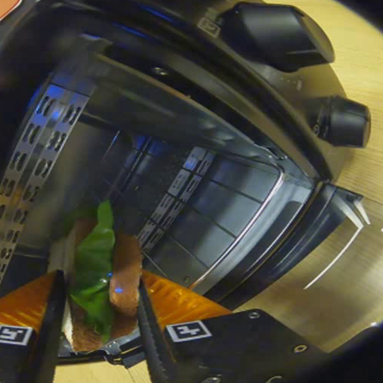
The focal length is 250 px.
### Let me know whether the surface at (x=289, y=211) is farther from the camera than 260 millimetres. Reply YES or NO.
NO

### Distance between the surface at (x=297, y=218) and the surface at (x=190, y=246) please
Measured point to point, the surface at (x=297, y=218) and the surface at (x=190, y=246) are 107 millimetres apart.

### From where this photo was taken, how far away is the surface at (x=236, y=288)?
The surface at (x=236, y=288) lies at roughly 186 millimetres from the camera.

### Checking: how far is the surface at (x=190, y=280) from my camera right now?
The distance between the camera and the surface at (x=190, y=280) comes out to 220 millimetres.

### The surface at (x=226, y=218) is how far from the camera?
The range from the camera to the surface at (x=226, y=218) is 215 millimetres.

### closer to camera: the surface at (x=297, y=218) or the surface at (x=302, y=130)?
Measured from the camera, the closer of the surface at (x=297, y=218) and the surface at (x=302, y=130) is the surface at (x=302, y=130).

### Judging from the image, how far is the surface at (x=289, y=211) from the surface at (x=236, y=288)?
The distance of the surface at (x=289, y=211) from the surface at (x=236, y=288) is about 78 millimetres.

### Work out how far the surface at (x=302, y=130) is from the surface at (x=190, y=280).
Going straight from the surface at (x=302, y=130) to the surface at (x=190, y=280) covers 172 millimetres.

